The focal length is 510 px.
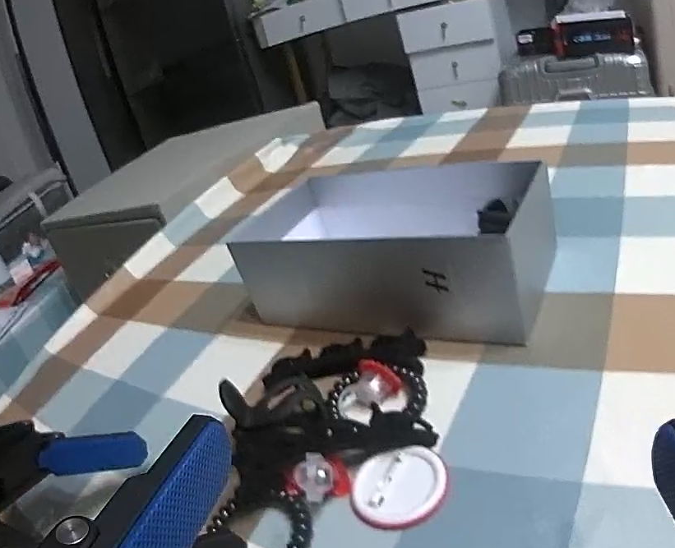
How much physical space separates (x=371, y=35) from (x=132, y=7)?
1.214m

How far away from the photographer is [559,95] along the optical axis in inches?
52.98

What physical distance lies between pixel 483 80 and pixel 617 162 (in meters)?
1.441

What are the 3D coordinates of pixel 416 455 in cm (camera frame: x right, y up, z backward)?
(3.2, -7.8, -20.6)

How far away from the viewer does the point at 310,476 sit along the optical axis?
0.198m

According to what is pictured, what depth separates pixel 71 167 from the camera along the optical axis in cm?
300.7

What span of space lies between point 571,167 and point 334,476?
1.124 ft

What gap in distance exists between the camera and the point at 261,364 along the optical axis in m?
0.310

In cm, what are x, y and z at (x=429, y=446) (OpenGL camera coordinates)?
(3.8, -7.6, -21.0)

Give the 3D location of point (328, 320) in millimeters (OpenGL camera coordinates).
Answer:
(-6, -28, -312)

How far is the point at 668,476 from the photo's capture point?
0.085m

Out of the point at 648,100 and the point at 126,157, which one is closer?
the point at 648,100

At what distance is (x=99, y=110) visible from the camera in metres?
2.649

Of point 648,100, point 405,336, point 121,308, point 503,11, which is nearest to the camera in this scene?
point 405,336

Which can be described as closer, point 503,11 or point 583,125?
point 583,125

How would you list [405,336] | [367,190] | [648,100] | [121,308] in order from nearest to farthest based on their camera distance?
1. [405,336]
2. [367,190]
3. [121,308]
4. [648,100]

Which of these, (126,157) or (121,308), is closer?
(121,308)

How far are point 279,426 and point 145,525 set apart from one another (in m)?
0.133

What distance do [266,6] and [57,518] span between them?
6.809 ft

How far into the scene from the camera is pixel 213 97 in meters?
2.187

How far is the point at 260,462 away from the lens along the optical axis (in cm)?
20.0

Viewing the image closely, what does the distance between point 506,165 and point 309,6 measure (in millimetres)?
1784

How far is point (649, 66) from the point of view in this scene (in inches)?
54.23
